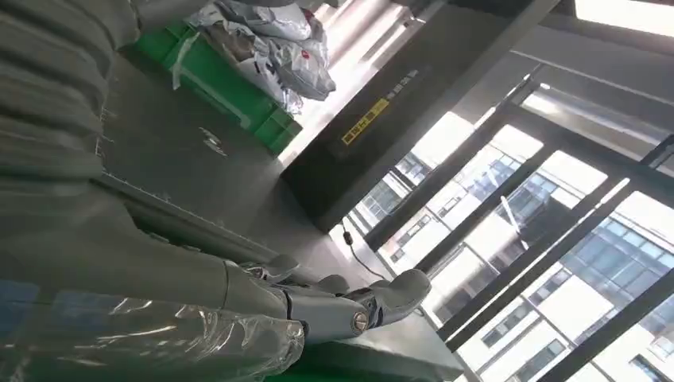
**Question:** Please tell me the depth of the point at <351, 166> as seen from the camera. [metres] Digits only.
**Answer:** 0.505

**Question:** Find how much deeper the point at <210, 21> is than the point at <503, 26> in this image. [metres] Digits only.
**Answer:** 0.087

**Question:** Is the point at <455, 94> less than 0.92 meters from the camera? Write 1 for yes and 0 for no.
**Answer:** 1

